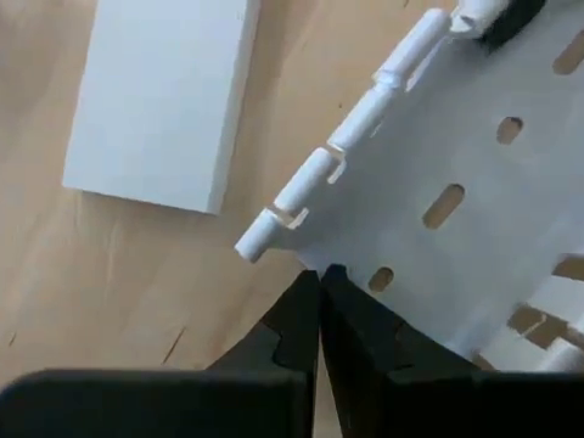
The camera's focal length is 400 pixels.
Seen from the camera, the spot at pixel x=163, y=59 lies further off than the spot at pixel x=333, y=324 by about 2.6 cm.
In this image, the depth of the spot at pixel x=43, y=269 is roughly 12.2 cm.
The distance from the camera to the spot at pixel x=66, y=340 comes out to 11.9 cm.
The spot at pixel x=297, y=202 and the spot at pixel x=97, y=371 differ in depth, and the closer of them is the spot at pixel x=97, y=371.
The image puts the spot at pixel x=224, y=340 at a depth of 11.2 cm.
